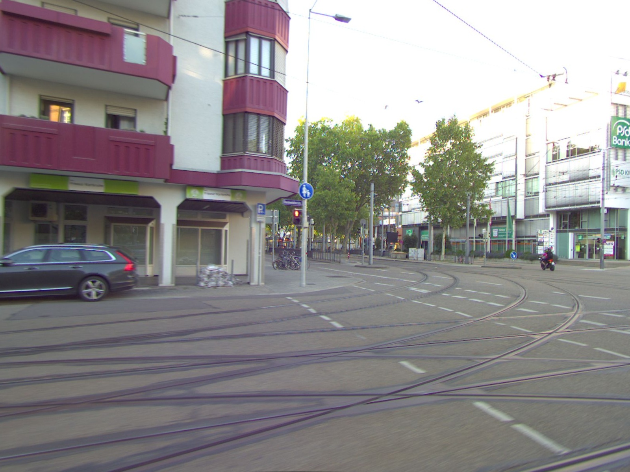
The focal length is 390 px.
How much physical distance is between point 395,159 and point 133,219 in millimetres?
46979

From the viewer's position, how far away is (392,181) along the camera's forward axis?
58.7 metres

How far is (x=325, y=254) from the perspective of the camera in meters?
38.9

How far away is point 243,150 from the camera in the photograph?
13.5 metres

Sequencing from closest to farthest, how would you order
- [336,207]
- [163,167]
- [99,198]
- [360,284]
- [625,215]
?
1. [163,167]
2. [360,284]
3. [99,198]
4. [336,207]
5. [625,215]

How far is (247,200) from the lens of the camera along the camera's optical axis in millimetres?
14396

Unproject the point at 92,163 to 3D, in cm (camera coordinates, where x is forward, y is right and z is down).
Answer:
(1105, -647, -204)

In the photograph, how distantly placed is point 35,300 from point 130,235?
277 inches

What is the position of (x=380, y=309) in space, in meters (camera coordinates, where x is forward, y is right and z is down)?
(8.99, 1.50, 1.64)

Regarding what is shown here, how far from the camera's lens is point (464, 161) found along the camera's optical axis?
4095 cm

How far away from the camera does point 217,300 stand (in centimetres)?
969

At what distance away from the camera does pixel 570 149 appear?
5447 cm

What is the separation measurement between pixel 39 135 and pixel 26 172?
1656 mm

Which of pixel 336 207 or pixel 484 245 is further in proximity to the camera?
pixel 484 245

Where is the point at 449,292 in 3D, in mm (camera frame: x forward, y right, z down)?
(12664, 4333, 1763)

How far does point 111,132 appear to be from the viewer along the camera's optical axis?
1112 centimetres

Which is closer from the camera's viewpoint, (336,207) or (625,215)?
(336,207)

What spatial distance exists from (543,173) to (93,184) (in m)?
62.0

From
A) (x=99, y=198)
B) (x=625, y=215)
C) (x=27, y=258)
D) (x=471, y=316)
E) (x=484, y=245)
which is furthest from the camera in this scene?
(x=484, y=245)

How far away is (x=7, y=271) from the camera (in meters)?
9.22

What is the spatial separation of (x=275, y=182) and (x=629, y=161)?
5639cm

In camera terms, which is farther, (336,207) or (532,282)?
(336,207)

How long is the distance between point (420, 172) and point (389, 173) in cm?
1811
